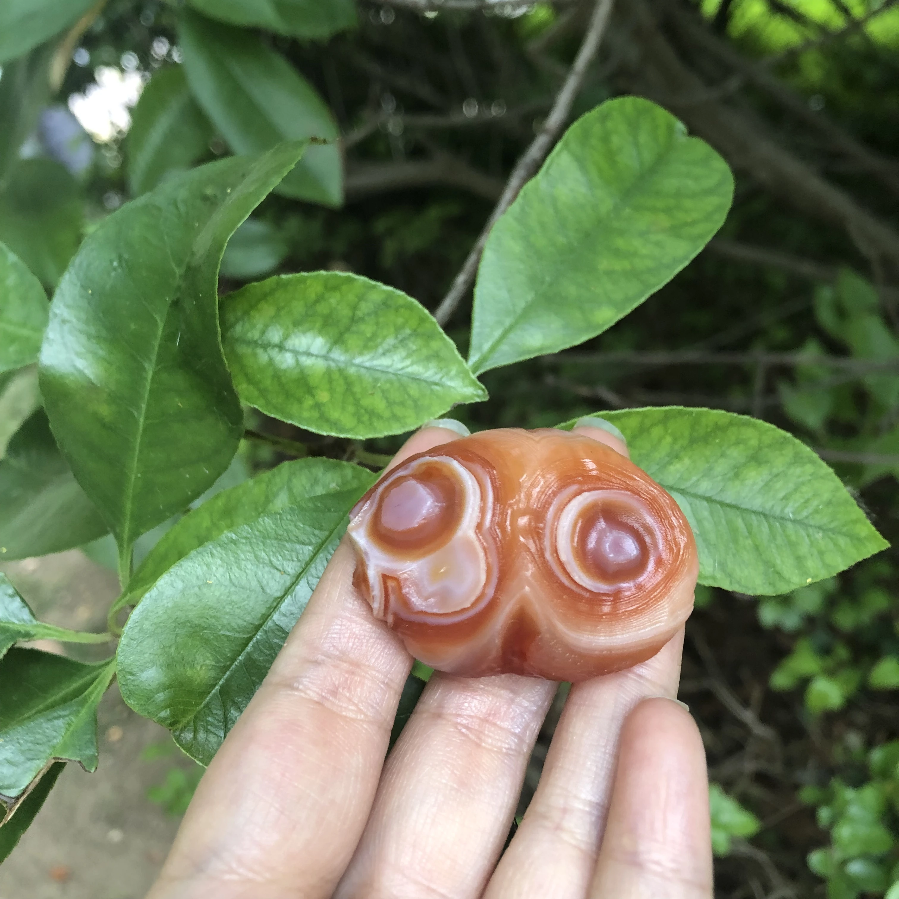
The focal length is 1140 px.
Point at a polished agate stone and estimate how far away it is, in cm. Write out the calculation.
Location: (526, 556)
Opposite edges: (350, 539), (696, 574)
Span in pixels = √((696 − 350)² + (574 − 539)²) = 348 px
Physical span ≈ 5.2 cm
Depth = focal length × physical span ÷ span in pixels = 1140 × 5.2 ÷ 348 = 17.0 cm
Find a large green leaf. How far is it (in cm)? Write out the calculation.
Location: (152, 344)
Opposite edges: (119, 546), (191, 172)
Span in pixels = √((191 − 119)² + (546 − 172)²) = 381 px
Physical span ≈ 5.6 cm
Depth = focal length × physical span ÷ span in pixels = 1140 × 5.6 ÷ 381 = 16.8 cm
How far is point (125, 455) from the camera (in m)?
0.173
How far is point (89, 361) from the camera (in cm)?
16.9
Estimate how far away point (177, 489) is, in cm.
17.5
